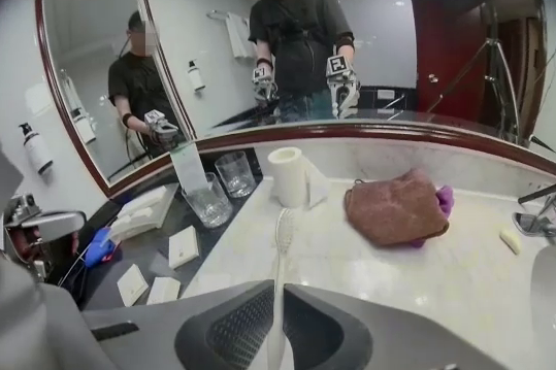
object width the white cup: 0.057 metres
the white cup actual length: 0.117 metres
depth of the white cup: 0.272 metres
